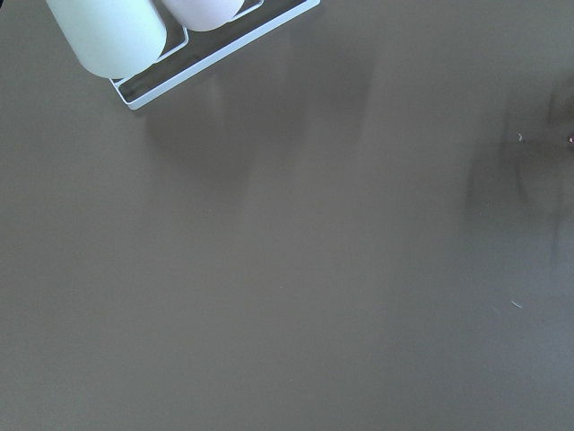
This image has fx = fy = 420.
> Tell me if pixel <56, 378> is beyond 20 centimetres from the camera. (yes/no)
Yes.
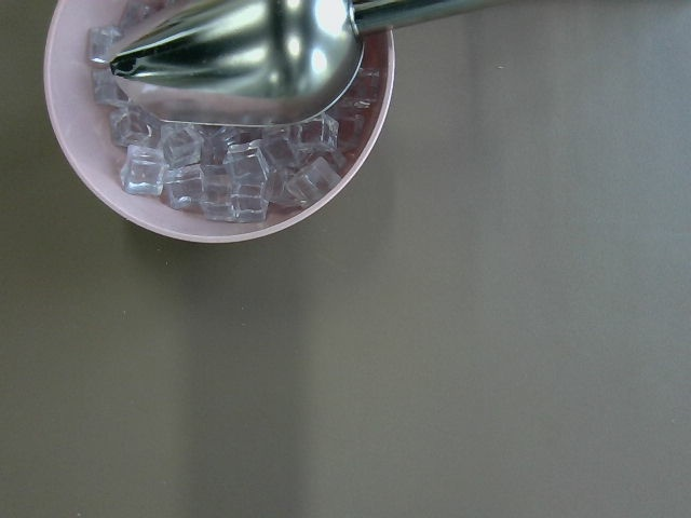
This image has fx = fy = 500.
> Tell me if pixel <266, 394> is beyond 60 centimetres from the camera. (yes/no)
No.
